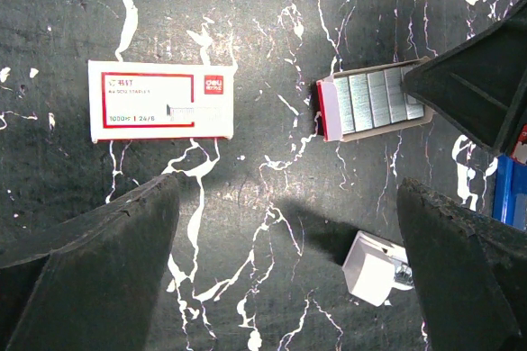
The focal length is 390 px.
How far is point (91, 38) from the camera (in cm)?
19.2
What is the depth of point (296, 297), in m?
0.250
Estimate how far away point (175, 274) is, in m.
0.220
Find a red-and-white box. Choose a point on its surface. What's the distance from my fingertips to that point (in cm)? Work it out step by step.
Where the fingertips would meet: pixel (286, 185), depth ≈ 14.9 cm
Red-and-white box: pixel (158, 101), depth ≈ 19.1 cm
Ahead = object depth - fingertip depth = 19.1 - 14.9 = 4.2 cm
Right of the fingertips ≈ -6.4 cm
Down from the fingertips ≈ -3.6 cm
Total distance = √(ahead² + right² + down²) = √(4.2² + (-6.4)² + (-3.6)²) = 8.5 cm
